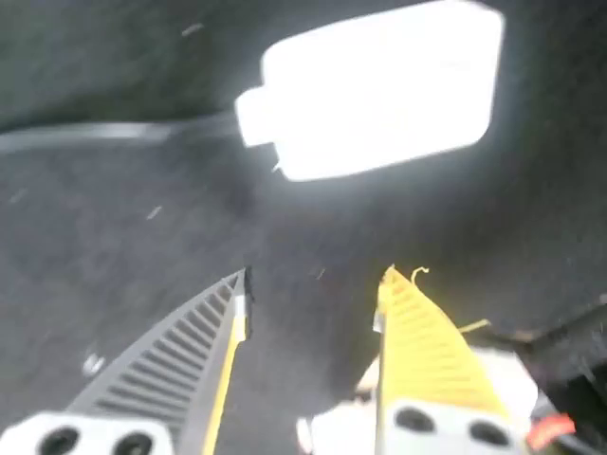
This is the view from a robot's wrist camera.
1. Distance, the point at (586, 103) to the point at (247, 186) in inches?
Estimated: 4.1 inches.
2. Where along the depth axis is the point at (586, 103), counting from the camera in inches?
About 5.0 inches.
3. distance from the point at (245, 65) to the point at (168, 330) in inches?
About 2.7 inches, straight-line.
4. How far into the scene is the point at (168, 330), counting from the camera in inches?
3.9 inches or so.
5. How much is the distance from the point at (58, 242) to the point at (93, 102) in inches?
It comes to 1.8 inches.
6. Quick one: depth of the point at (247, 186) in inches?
It's about 5.1 inches away.
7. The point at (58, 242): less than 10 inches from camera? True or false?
True.
